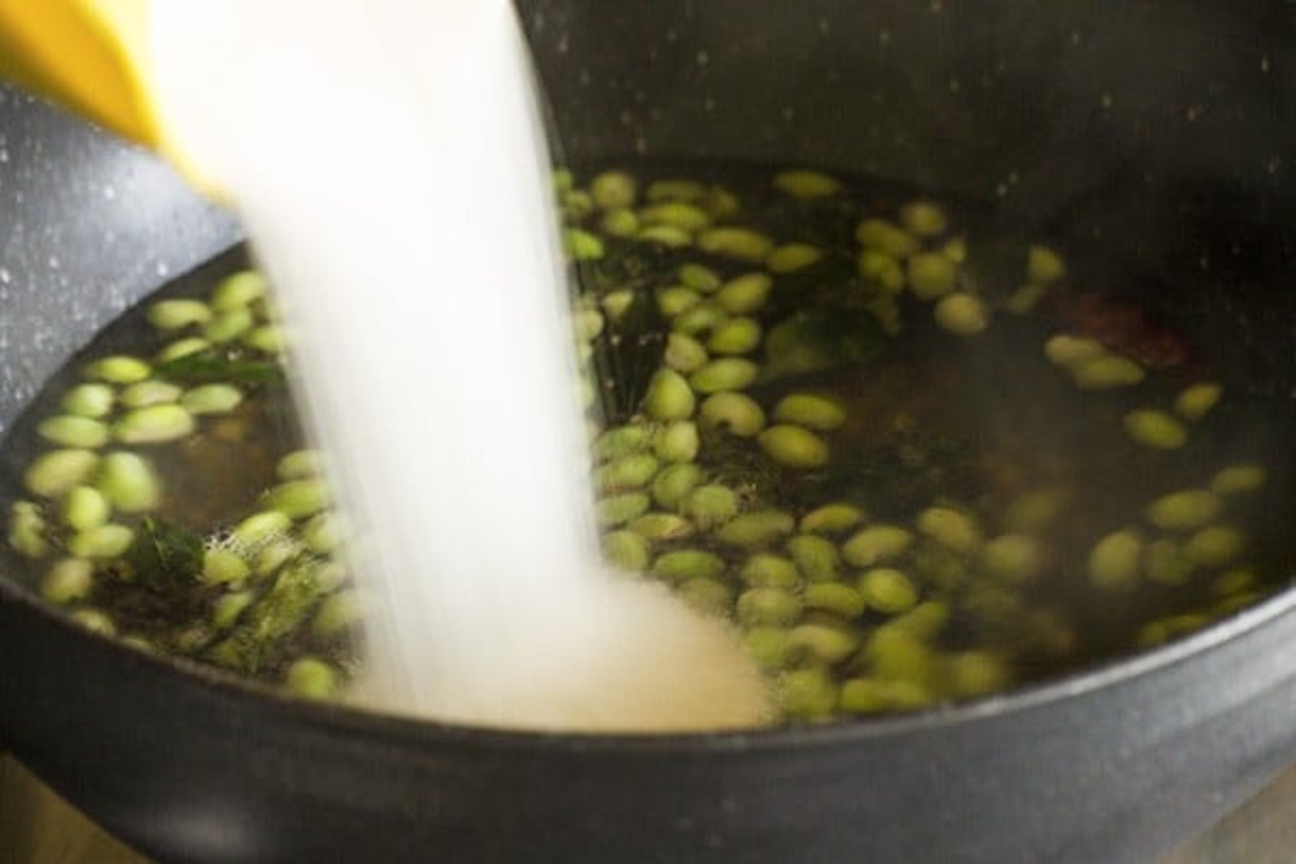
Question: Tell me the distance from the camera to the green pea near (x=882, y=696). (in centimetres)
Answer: roughly 42.9 centimeters

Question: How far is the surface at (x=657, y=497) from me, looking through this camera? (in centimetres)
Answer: roughly 47.0 centimeters

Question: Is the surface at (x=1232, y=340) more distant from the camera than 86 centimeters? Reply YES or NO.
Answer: NO

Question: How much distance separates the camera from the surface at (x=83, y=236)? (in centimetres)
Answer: roughly 50.9 centimeters

